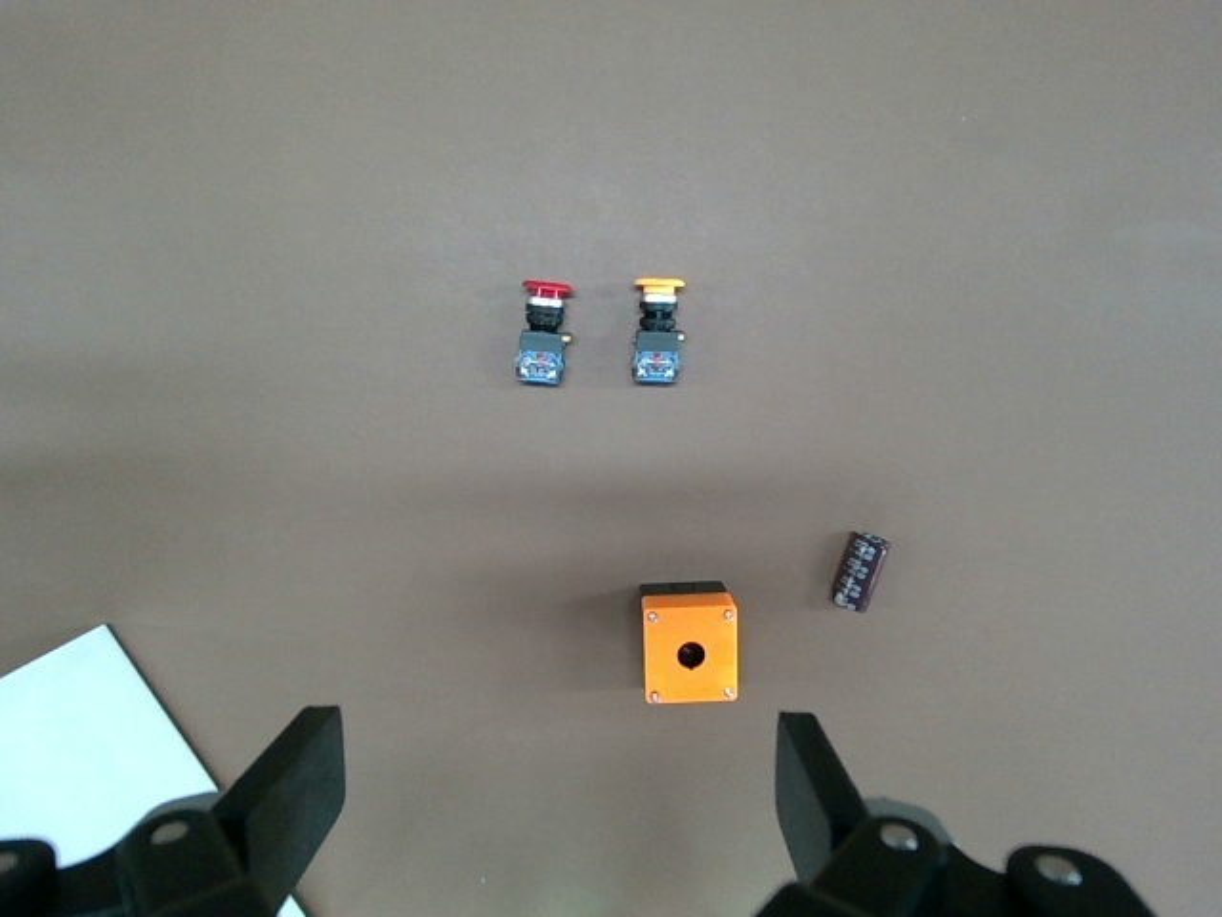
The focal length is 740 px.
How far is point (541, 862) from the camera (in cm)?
66.9
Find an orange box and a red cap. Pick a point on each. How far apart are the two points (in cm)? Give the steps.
Orange box: at (690, 619), depth ≈ 56.9 cm
Red cap: at (541, 287), depth ≈ 55.5 cm
Offset in the image plane ≈ 27.7 cm
Depth offset = 56.9 − 55.5 = 1.4 cm
Total distance = √(offset in the image plane² + depth offset²) = √(27.7² + 1.4²) = 27.7 cm
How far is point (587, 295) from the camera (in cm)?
58.8
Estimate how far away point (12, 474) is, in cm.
60.2
